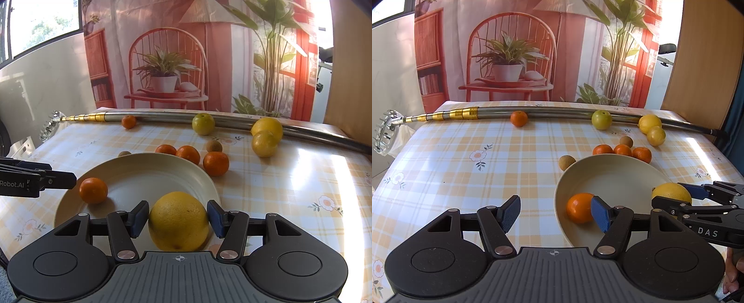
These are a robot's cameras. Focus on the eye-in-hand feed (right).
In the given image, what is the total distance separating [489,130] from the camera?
1.170ft

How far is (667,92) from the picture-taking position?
62.7 centimetres

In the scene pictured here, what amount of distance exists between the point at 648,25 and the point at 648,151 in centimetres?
71.5

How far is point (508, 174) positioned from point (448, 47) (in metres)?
0.759

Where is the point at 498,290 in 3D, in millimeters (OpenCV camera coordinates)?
(-17, 40, 39)

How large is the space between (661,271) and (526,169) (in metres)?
0.246

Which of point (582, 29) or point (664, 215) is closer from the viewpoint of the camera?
point (664, 215)

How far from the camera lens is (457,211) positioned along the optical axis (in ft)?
0.283

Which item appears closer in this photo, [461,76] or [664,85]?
[461,76]

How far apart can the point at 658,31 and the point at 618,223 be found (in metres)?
0.932

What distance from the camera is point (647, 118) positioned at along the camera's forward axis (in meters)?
0.378

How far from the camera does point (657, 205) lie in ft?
0.600

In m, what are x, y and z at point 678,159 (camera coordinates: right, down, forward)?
(0.288, 0.005, 0.330)

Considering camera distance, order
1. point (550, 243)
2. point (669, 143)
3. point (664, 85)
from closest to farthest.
1. point (550, 243)
2. point (669, 143)
3. point (664, 85)

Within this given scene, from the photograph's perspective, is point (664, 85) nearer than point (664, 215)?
No

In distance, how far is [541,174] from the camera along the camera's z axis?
26.7 cm

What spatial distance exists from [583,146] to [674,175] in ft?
0.652

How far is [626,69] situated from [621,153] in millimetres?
635

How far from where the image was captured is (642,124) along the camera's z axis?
1.268 feet

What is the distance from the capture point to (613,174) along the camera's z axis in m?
0.269

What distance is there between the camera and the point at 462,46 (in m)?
0.593

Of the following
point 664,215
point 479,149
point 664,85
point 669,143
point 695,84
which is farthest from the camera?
point 664,85

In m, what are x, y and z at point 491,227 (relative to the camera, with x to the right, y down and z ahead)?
(-0.030, 0.034, 0.076)
